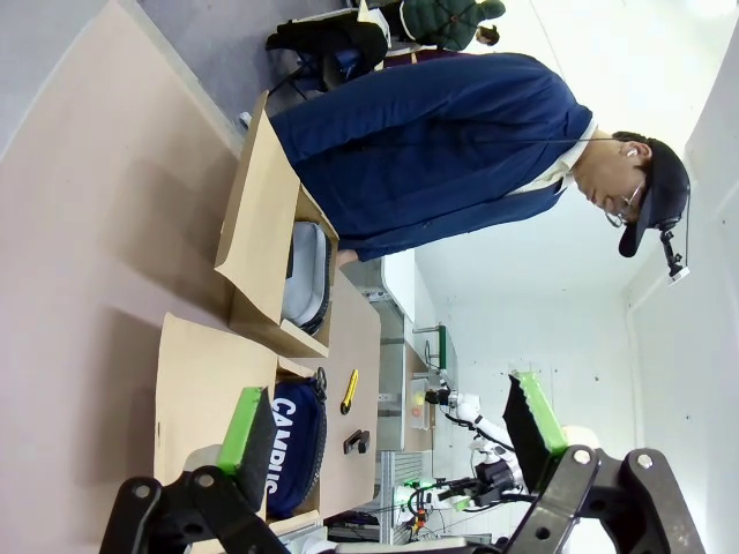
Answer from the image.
> How much farther into the scene does point x=634, y=89 lie than point x=343, y=127, in cm? Number only.
147
> distance camera point x=689, y=158
Answer in cm. Number only.
225
> If I drew a straight line from point x=689, y=158 to point x=575, y=37, how long would it be, in cm? Number only.
118
